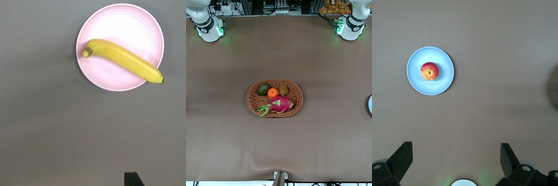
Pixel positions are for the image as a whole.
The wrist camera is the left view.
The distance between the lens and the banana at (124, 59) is 543 millimetres.
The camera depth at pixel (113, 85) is 597 millimetres.
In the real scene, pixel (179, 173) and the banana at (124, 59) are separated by 364 millimetres, point to point.
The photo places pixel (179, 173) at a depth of 692 millimetres.
